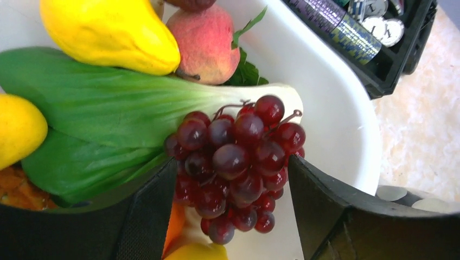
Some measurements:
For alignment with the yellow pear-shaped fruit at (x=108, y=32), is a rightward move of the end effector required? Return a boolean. False
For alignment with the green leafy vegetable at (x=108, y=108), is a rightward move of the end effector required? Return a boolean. False
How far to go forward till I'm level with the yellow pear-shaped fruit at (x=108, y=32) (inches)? About 2.3 inches.
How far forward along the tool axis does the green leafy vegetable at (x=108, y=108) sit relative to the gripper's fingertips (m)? About 0.036 metres.
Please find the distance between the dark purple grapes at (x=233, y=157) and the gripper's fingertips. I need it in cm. About 1.0 centimetres.
